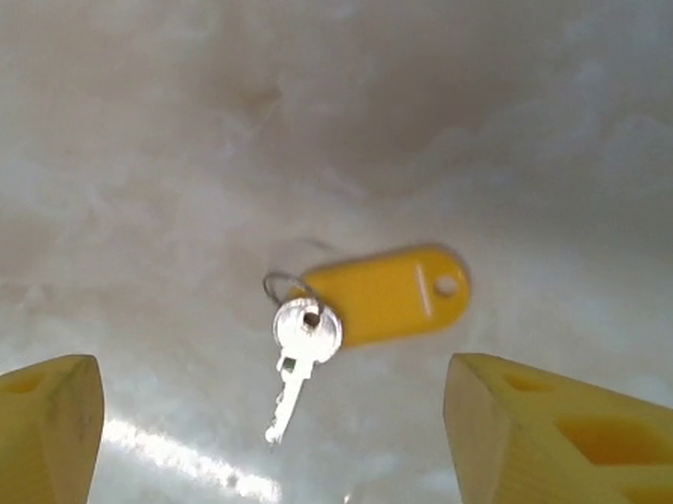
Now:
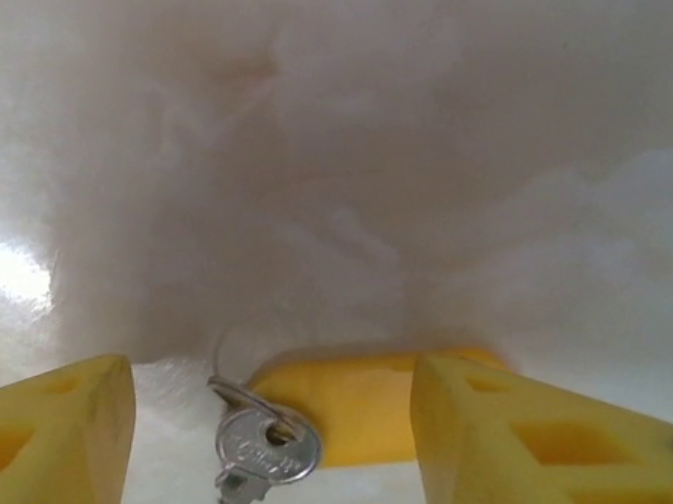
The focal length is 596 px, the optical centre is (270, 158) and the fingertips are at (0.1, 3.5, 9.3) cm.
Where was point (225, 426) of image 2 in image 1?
[277, 317]
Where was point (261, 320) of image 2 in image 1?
[290, 243]
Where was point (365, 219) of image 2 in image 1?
[344, 172]
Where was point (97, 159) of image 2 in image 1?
[190, 157]
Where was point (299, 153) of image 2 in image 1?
[299, 138]
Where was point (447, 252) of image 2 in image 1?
[397, 187]
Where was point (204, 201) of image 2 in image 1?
[250, 173]
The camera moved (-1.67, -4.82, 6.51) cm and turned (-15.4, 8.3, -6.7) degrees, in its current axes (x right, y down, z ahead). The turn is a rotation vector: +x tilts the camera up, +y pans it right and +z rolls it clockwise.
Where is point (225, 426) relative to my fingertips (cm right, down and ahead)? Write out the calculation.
In image 1: (277, 317)
Lens distortion: small
Corrected for the turn = (277, 317) rotated by (15.4, -8.3, 6.7) degrees = (182, 149)
Parallax in y = 149 - 426 = -277 px
Pixels from centre = 149 - 158 = -9 px
Depth = (focal length · move down - pixels from centre · move ahead) / parallax = (596 · (-4.82) - (-9) · 6.51) / (-277) = (-2872.72 - (-58.59)) / (-277) = -2814.13 / (-277) = 10.2 cm
Right of the camera = (x - centre x) · depth / focal length = (225 - 270) · 10.2 / 596 = -0.8 cm
Down from the camera = (y - centre y) · depth / focal length = (426 - 158) · 10.2 / 596 = 4.6 cm
From the fingertips = (right, down, depth) - fingertips = (-0.8, 4.6, 10.2) - (0.1, 3.5, 9.3) = (-0.9, 1.1, 0.9) cm
Would closing now pinch that exact spot? maybe
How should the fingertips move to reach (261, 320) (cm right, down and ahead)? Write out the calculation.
In image 1: (290, 243)
Lens distortion: small
Corrected for the turn = (290, 243) rotated by (15.4, -8.3, 6.7) degrees = (202, 79)
Parallax in y = 79 - 320 = -241 px
Pixels from centre = 79 - 158 = -79 px
Depth = (focal length · move down - pixels from centre · move ahead) / parallax = (596 · (-4.82) - (-79) · 6.51) / (-241) = (-2872.72 - (-514.29)) / (-241) = -2358.43 / (-241) = 9.8 cm
Right of the camera = (x - centre x) · depth / focal length = (261 - 270) · 9.8 / 596 = -0.1 cm
Down from the camera = (y - centre y) · depth / focal length = (320 - 158) · 9.8 / 596 = 2.7 cm
From the fingertips = (right, down, depth) - fingertips = (-0.1, 2.7, 9.8) - (0.1, 3.5, 9.3) = (-0.2, -0.8, 0.5) cm
Would closing now pinch that exact spot? maybe
